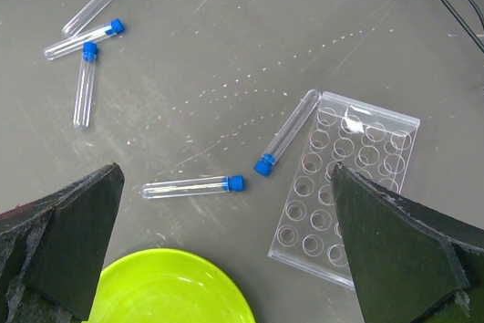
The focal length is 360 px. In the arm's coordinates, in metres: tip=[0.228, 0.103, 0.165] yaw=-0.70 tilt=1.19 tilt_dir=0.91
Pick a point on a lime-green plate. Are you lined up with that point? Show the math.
Lime-green plate: pixel (160, 296)
Spot straight below the gripper: (247, 211)
Error right in the image: about -0.069 m
Error up in the image: about -0.065 m
Image right, in the arm's axes = (cos(yaw), sin(yaw)) = (cos(-0.70), sin(-0.70)) = (0.765, -0.644)
Image up, in the arm's axes = (-sin(yaw), cos(yaw)) = (0.644, 0.765)
Move = error right * image right + error up * image up = -0.069 * (0.765, -0.644) + (-0.065) * (0.644, 0.765) = (-0.095, -0.005) m
New position = tip + move = (0.228, 0.103) + (-0.095, -0.005) = (0.133, 0.098) m
Length of the move = sqrt((-0.095)^2 + (-0.005)^2) = 0.095 m
Lined up (within 0.02 m)? 0.095 >= 0.02, so no
